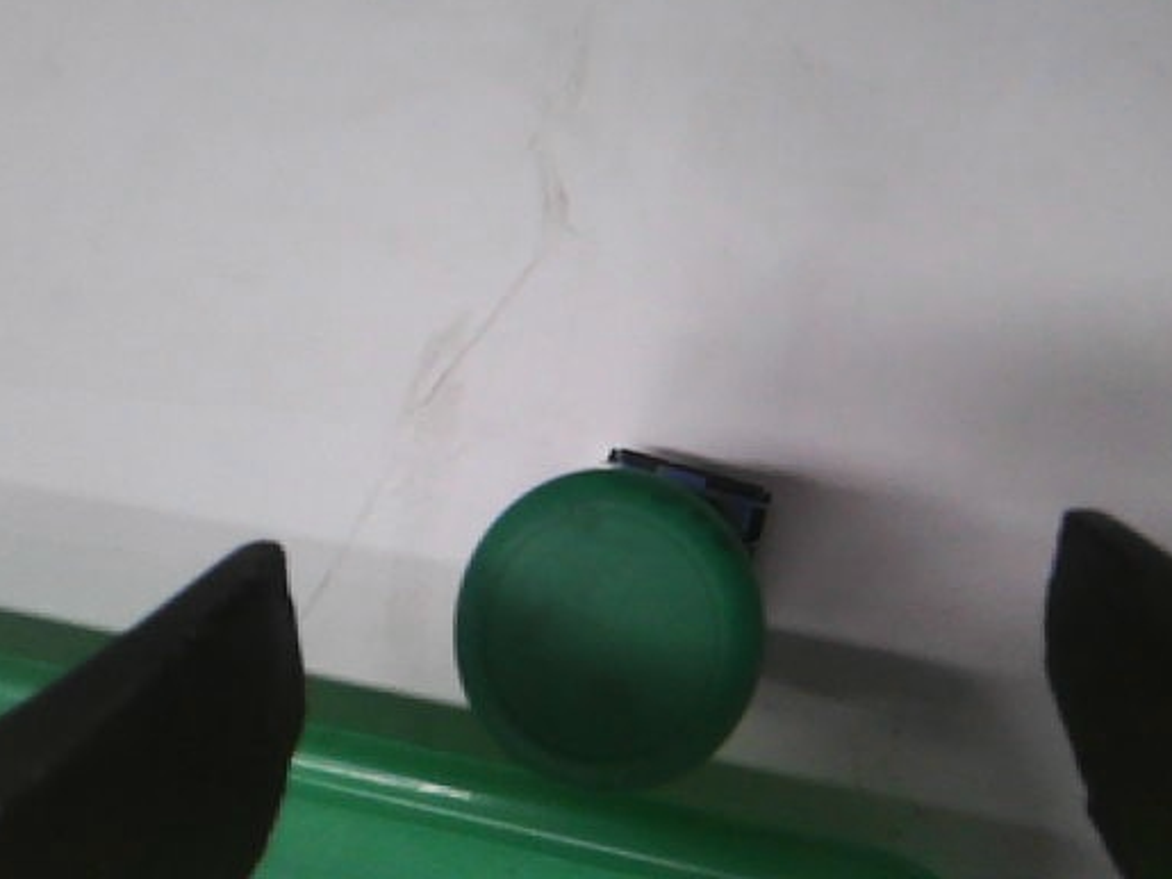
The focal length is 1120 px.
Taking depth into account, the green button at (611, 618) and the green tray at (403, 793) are 7.3 centimeters apart.
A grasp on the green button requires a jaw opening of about 3.8 centimeters.
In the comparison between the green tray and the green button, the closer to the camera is the green button.
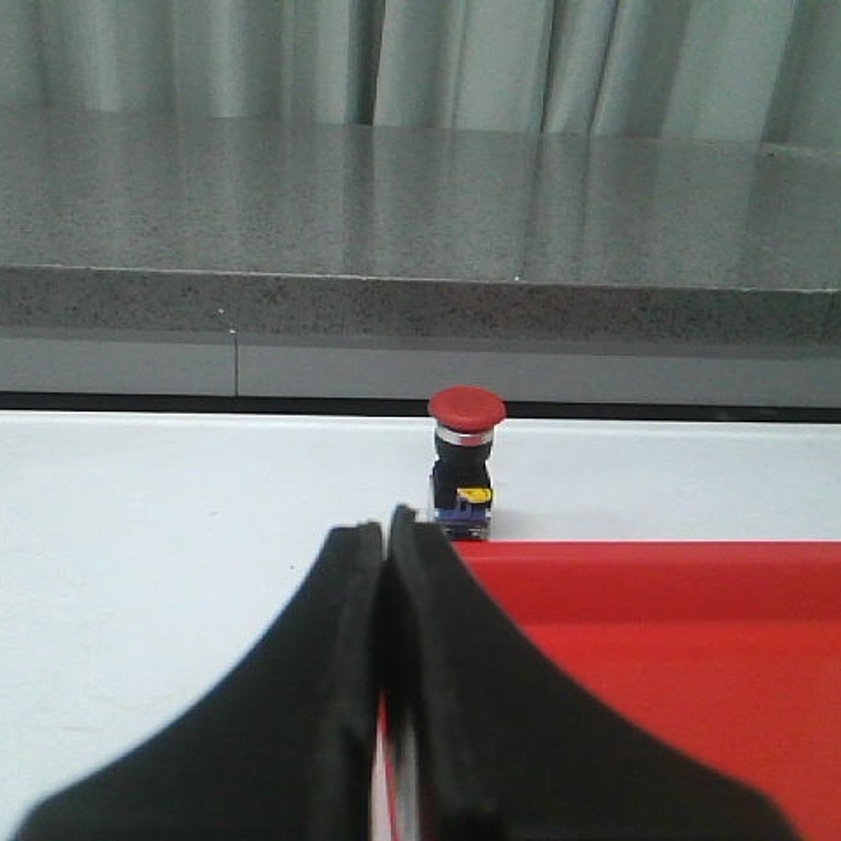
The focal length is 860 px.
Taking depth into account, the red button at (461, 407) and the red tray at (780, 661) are 18.0 centimeters apart.
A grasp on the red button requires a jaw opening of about 3.7 centimeters.
